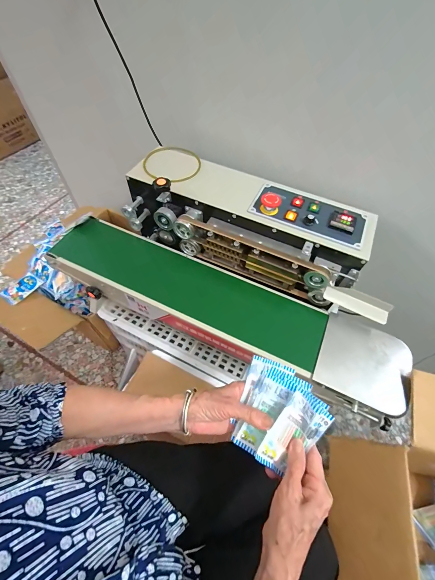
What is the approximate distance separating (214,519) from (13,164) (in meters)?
1.868

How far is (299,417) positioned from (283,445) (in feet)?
0.132

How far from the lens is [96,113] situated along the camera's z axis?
0.964m

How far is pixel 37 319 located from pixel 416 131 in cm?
98.1

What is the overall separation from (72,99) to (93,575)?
1144 millimetres

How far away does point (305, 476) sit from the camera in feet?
1.012

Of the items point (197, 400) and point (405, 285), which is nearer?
point (197, 400)

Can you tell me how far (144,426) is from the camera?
36.3 cm

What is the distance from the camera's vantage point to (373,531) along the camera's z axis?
395 mm

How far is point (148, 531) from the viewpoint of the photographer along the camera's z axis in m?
0.345

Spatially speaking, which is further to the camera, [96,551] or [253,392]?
[253,392]

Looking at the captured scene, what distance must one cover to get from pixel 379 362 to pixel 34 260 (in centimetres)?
91.2

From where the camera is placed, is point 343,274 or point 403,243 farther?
point 403,243

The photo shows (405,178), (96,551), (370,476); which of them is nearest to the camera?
(96,551)

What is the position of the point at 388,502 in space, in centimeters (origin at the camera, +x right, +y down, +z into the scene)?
(26.0, 32.3, 40.2)

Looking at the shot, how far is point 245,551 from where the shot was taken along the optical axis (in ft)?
1.212

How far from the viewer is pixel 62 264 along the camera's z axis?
0.609 m

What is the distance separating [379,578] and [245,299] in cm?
52.9

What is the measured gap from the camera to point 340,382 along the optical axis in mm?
482

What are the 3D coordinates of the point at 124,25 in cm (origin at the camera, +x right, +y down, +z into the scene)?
(-21.3, -60.9, 60.8)

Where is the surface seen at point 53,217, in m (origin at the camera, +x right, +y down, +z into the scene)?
(-0.794, -0.353, 1.276)

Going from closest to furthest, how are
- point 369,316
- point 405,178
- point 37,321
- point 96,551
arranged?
point 96,551, point 369,316, point 405,178, point 37,321

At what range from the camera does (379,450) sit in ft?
1.452
